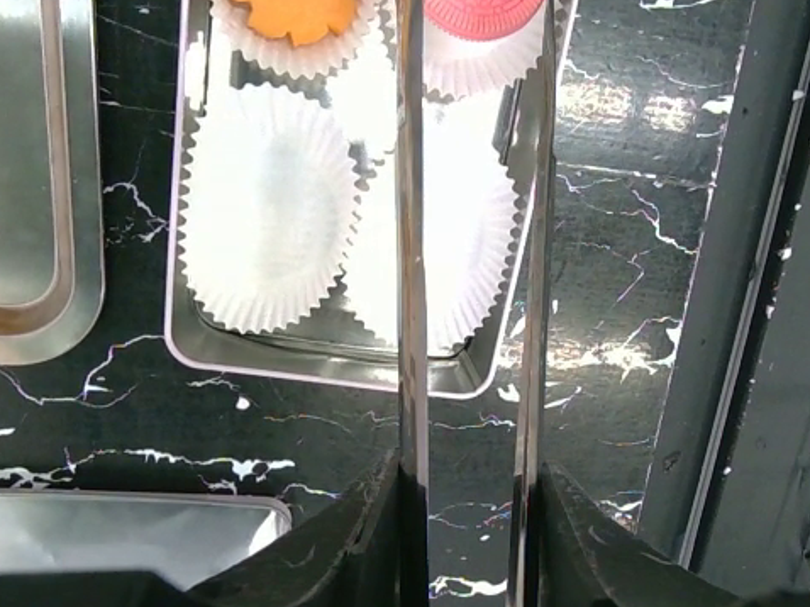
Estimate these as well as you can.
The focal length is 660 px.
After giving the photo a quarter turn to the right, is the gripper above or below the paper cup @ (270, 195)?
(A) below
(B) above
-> A
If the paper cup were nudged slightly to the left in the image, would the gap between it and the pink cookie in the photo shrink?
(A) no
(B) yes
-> A
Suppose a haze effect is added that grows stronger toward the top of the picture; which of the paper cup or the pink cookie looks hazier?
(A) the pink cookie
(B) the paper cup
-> A
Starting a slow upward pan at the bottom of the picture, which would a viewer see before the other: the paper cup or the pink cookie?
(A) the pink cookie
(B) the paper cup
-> B
